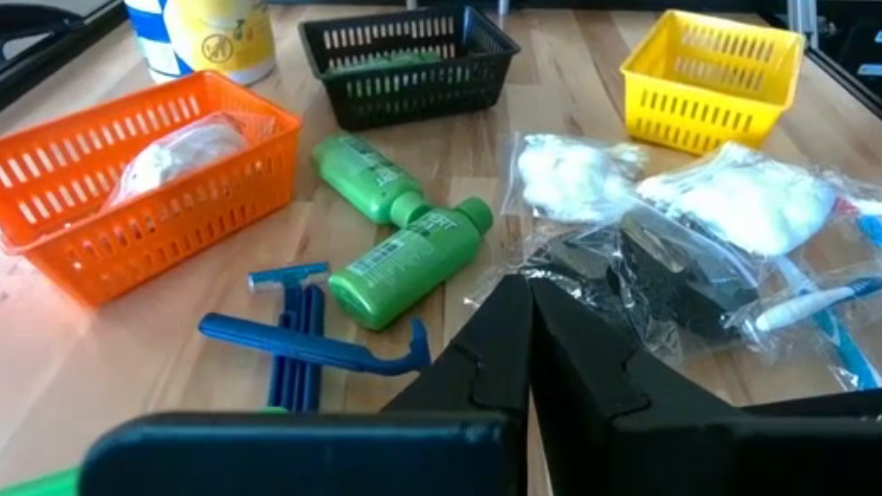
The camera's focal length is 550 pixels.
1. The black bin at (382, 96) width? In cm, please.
14.6 centimetres
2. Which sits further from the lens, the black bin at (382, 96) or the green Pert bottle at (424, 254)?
the black bin
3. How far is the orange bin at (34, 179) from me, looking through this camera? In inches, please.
12.4 inches
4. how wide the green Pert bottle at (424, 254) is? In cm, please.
3.6 centimetres
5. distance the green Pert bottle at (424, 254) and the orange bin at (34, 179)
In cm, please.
23.6 centimetres
